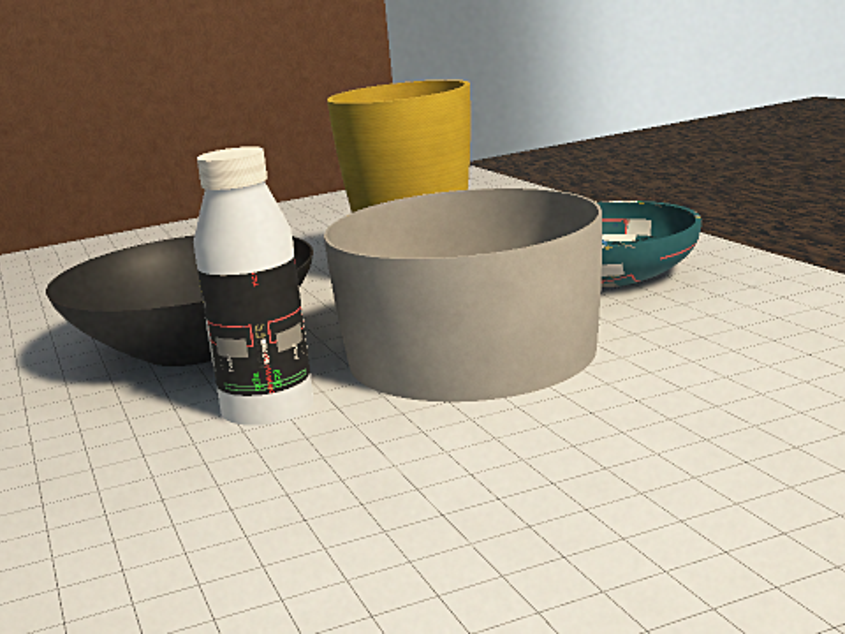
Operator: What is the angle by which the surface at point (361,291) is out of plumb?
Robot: 3 degrees
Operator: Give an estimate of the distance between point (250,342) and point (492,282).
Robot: 0.111m
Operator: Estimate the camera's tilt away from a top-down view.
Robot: 71 degrees
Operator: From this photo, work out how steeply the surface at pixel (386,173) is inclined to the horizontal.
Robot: 84 degrees
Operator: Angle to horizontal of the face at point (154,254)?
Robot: 64 degrees
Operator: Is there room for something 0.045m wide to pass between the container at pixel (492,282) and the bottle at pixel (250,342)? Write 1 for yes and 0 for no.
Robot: 0
